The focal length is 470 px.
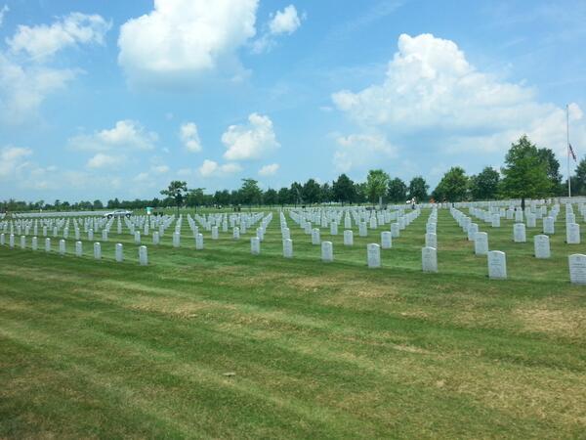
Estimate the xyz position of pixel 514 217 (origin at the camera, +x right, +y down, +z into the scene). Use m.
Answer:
(13.90, -0.15, 29.28)

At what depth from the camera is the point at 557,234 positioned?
19359 millimetres

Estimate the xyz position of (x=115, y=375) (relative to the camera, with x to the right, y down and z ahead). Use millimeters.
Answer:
(-2404, 2113, 6320)

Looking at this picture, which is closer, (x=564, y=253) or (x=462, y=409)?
(x=462, y=409)

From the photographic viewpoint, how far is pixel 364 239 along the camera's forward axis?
69.7ft

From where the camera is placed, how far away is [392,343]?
7.10 m

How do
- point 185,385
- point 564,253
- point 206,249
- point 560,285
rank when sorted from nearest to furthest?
1. point 185,385
2. point 560,285
3. point 564,253
4. point 206,249

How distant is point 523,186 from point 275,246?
25642 mm

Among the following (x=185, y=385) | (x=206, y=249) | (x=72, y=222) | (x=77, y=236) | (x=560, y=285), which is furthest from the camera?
(x=72, y=222)

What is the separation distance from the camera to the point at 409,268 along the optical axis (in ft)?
42.9

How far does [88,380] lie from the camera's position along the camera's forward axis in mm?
6188

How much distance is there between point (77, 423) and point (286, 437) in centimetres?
228

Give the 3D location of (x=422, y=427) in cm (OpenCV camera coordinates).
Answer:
(127, 204, 457)

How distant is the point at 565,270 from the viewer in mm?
11531

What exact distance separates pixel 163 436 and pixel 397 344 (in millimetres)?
3756

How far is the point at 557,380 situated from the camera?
18.1 feet

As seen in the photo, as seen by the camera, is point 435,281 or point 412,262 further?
point 412,262

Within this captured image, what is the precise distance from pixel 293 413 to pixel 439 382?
1857 millimetres

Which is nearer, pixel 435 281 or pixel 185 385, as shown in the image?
pixel 185 385

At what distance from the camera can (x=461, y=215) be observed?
27078mm

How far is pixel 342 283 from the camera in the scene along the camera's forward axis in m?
11.4

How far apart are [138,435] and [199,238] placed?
1622cm

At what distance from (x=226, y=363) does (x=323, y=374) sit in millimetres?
1465
